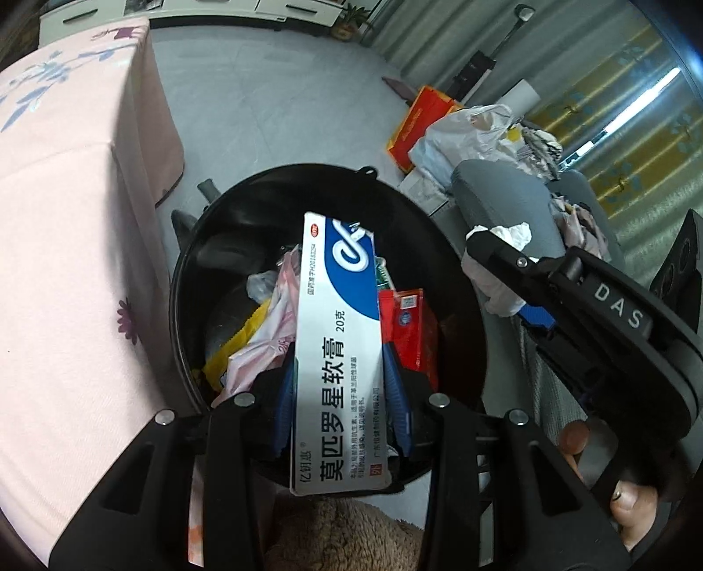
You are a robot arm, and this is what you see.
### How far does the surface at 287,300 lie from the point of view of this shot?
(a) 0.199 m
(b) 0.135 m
b

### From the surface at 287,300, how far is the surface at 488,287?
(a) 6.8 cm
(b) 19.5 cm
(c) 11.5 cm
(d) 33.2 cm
c

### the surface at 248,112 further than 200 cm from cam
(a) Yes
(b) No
b

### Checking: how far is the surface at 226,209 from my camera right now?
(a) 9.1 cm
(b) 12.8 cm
b

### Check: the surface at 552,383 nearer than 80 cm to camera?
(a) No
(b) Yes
b

